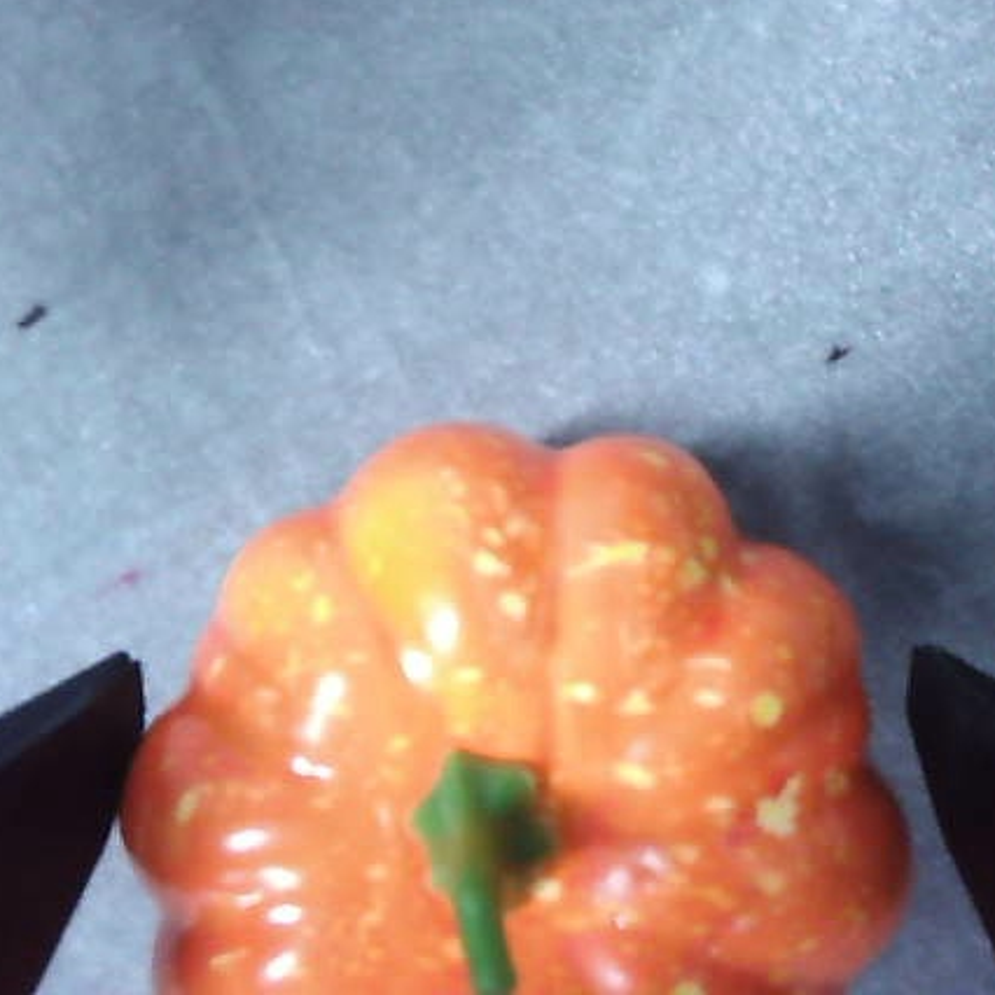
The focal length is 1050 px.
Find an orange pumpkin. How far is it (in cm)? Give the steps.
Location: (531, 622)
Edges: (169, 710), (865, 710)
Apparent size = 865 - 169 = 696 px
True size ≈ 6.9 cm
Depth = focal length * true size / apparent size = 1050 * 6.9 / 696 = 10.4 cm
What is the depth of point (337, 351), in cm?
15.8
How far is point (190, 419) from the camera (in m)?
0.156
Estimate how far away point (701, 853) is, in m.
0.095
